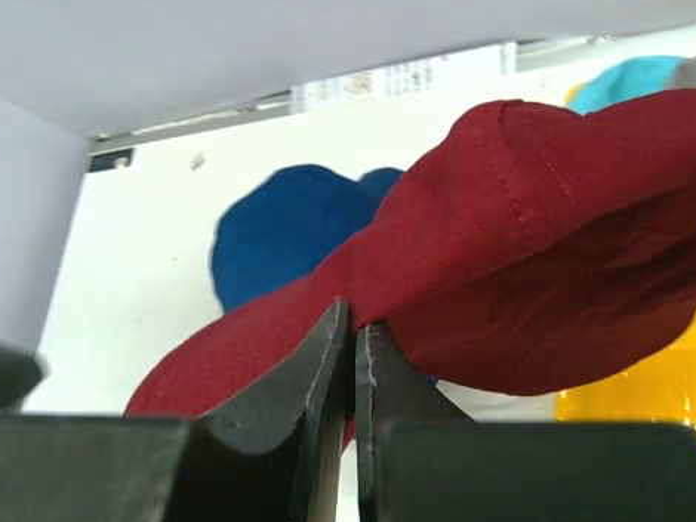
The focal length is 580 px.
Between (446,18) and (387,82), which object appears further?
(387,82)

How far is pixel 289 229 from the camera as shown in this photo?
0.43m

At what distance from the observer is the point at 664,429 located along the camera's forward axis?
3.3 centimetres

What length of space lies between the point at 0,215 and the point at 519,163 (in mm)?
997

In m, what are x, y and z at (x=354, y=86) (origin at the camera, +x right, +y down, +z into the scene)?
(0.010, -0.237, 0.784)

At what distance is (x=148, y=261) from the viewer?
34.32 inches

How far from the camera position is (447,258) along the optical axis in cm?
13.5

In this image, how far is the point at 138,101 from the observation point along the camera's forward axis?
92.2 centimetres

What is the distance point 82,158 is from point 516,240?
1082 mm

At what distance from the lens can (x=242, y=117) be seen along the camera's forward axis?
885 mm

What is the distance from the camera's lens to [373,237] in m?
0.16

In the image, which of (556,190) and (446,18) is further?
(446,18)

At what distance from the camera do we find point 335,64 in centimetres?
77.8

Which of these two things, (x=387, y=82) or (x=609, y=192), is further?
(x=387, y=82)

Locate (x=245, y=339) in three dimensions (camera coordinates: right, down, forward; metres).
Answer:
(-0.031, 0.023, 0.176)

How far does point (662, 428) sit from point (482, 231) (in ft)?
0.34

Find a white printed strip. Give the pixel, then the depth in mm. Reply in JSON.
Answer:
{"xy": [400, 79], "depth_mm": 748}

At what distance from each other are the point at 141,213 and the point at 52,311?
0.22m
